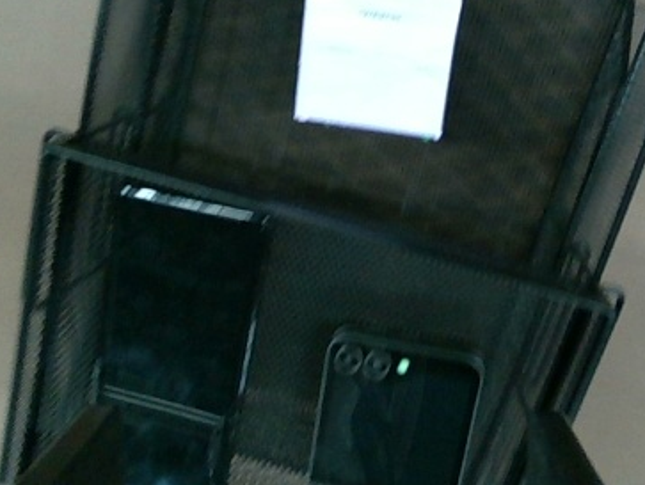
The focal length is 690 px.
Input: What's the range from the camera to the surface at [318, 174]?
(a) 20cm
(b) 43cm
(c) 4cm
(d) 9cm
Output: b
Input: Measure how far the surface at [567, 102] and the surface at [160, 311] are from each other.
(a) 39cm
(b) 26cm
(c) 12cm
(d) 18cm
Output: b
Input: State how much farther from the camera the surface at [306, 187] is than the surface at [160, 311].
(a) 3cm
(b) 6cm
(c) 13cm
Output: b
Input: Give me the depth of the surface at [546, 365].
(a) 35cm
(b) 76cm
Output: a
